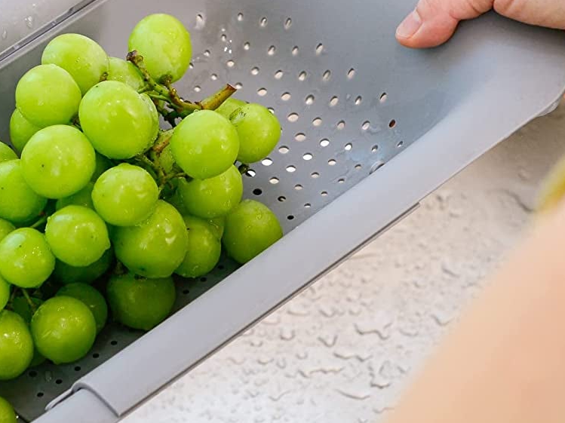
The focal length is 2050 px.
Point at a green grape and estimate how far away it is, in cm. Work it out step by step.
Position in the image: (153, 243)
Edges: (121, 263), (182, 222)
Size in pixels = √((182 − 121)² + (263 − 222)²) = 73 px
Real size ≈ 2.6 cm
Distance from the camera = focal length × real size ÷ size in pixels = 2050 × 2.6 ÷ 73 = 73.0 cm
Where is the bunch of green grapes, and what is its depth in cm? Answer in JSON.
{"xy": [65, 228], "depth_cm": 71.7}
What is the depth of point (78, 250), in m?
0.716
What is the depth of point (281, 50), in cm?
82.3
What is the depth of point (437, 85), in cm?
76.7
